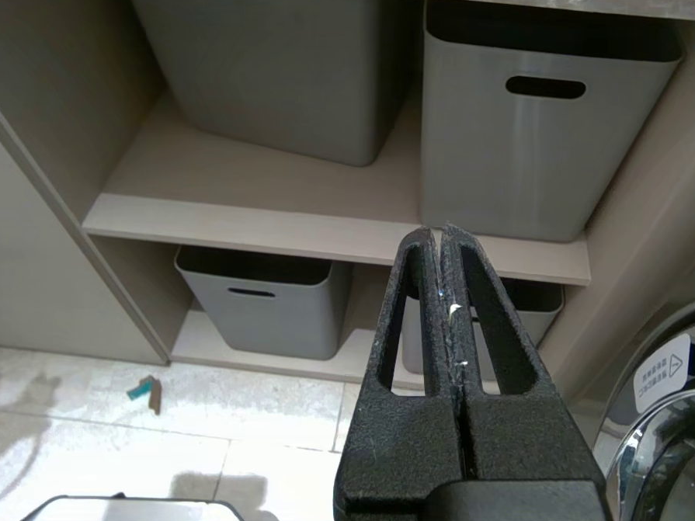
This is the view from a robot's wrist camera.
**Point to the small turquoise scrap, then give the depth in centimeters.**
(145, 390), 105.5 cm

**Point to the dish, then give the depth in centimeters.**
not in the image

